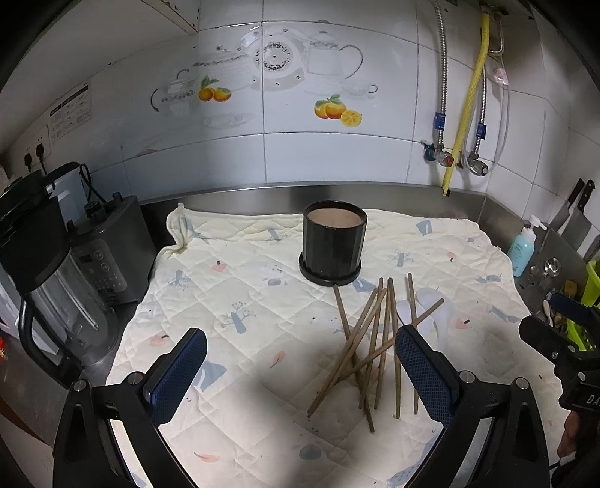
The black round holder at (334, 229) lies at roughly 0.32 metres from the camera.
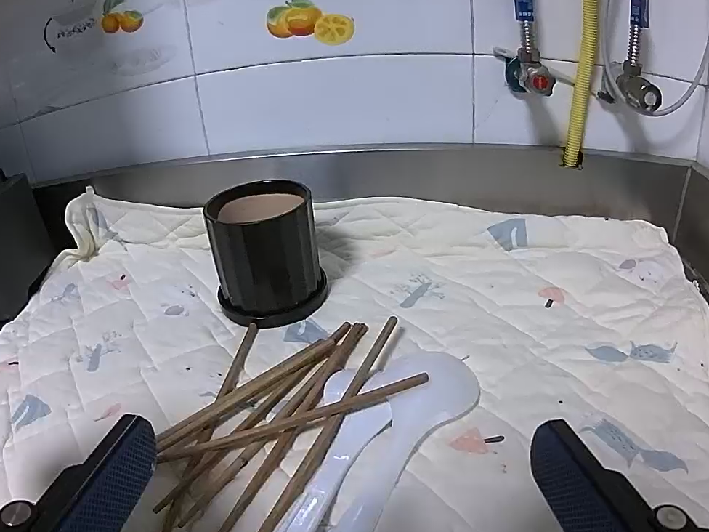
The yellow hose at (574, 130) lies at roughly 0.45 metres from the camera.
